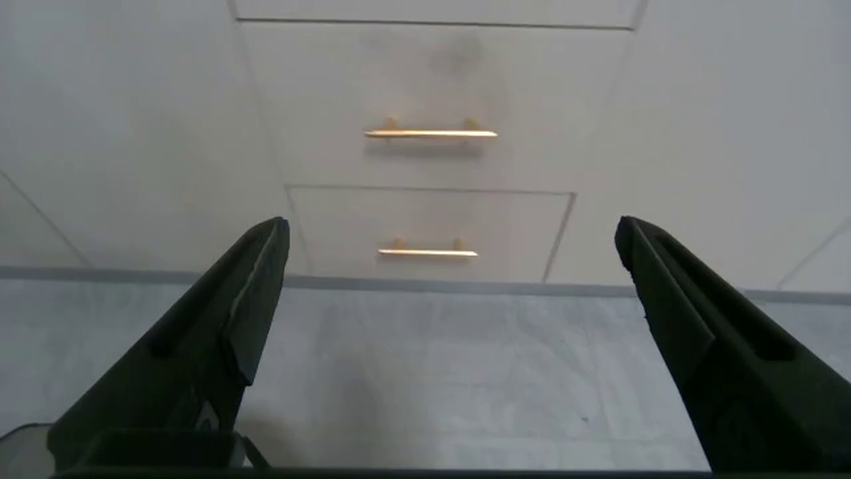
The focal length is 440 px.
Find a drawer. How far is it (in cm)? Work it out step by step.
Location: (503, 224)
Endpoints: (302, 231), (555, 238)
Size in the image = sqrt((555 - 302)^2 + (238 - 231)^2) = 253 px
Physical size: about 36.8 cm
Distance = focal length * physical size / size in the image = 440 * 36.8 / 253 = 64.0 cm
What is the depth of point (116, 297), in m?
0.785
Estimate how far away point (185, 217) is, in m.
0.621
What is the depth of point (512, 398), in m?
0.692
